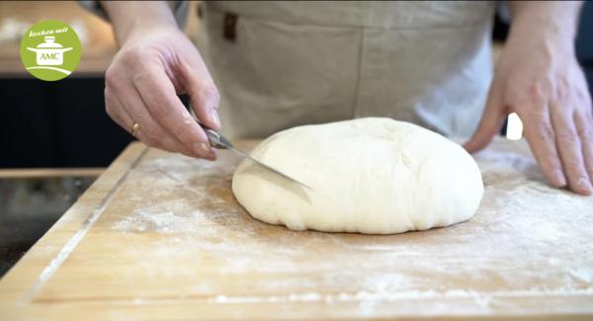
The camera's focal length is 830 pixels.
From end to end, how long is the raw bread dough at (361, 179) in meters? Roughly is fine.
0.22 m

What distance separates the raw bread dough at (361, 179) from the camera in meters? Roughly is fine.
0.74 m

what depth is the knife at (227, 144) at
(in meters) Roughly is fine.
0.77 m

